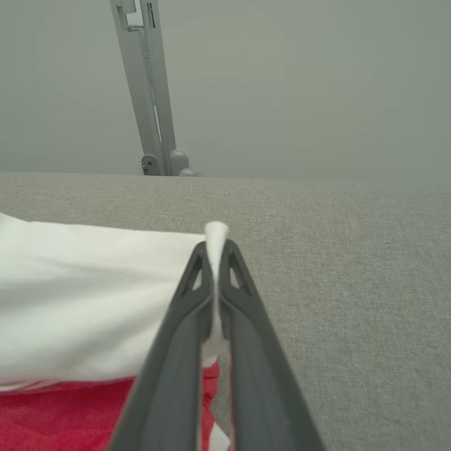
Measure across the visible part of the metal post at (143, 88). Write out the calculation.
Real size ~ 7.2 cm
Endpoints: (129, 91), (167, 84)
Size in the image = sqrt((167 - 129)**2 + (91 - 84)**2) = 39 px
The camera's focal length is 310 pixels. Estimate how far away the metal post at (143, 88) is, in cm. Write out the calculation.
Depth = focal length * real size / size in the image = 310 * 7.2 / 39 = 57.2 cm
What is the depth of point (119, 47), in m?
0.51
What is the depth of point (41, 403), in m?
0.17
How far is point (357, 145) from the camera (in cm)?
54.4
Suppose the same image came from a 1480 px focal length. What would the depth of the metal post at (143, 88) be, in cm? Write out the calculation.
Depth = focal length * real size / size in the image = 1480 * 7.2 / 39 = 273.2 cm
